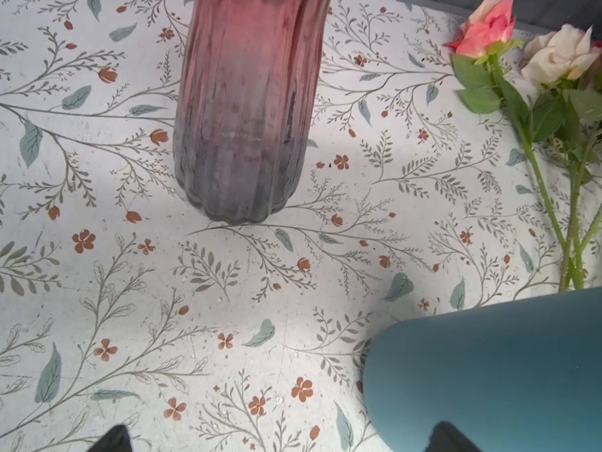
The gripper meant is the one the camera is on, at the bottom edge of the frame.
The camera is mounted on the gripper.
Going by the hand-eye camera, the hand must shift toward the vase near column 261, row 1 up.
Ignoring sideways offset, the vase near column 261, row 1 is ahead of the fingertips along the gripper's axis by 4 inches.
